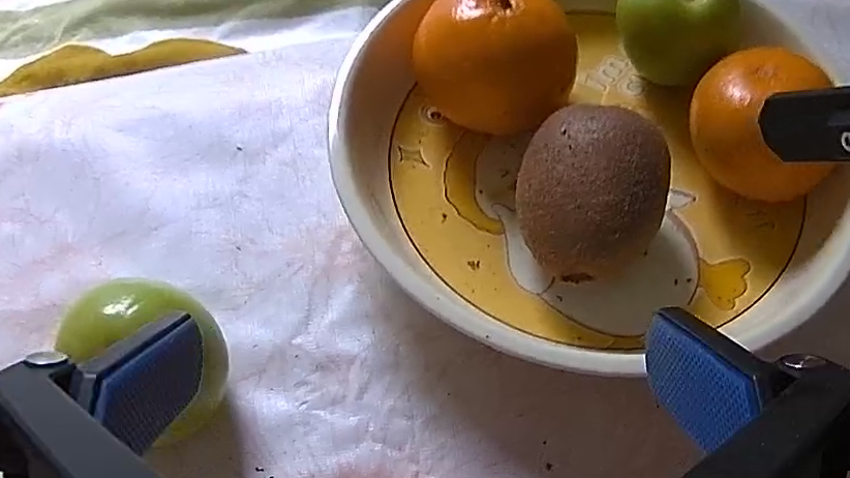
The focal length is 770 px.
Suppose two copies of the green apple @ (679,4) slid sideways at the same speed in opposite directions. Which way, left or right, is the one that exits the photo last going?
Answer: left
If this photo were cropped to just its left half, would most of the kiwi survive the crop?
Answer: no
